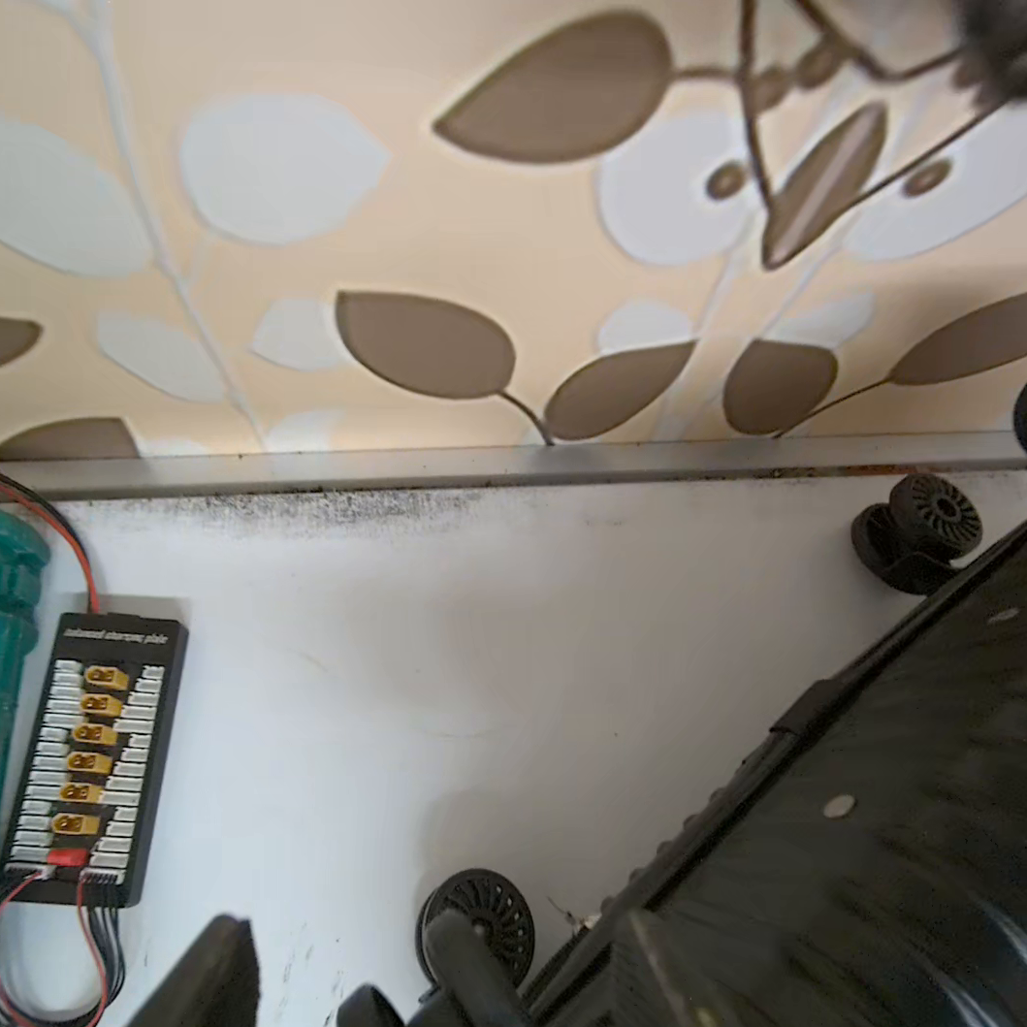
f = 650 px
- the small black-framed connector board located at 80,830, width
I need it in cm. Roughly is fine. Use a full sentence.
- A grasp on the small black-framed connector board located at 80,830 requires a jaw opening of about 7 cm.
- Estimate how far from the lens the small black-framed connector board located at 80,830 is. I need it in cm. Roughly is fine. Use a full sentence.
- Relative to the camera, the small black-framed connector board located at 80,830 sits at a depth of 32 cm.
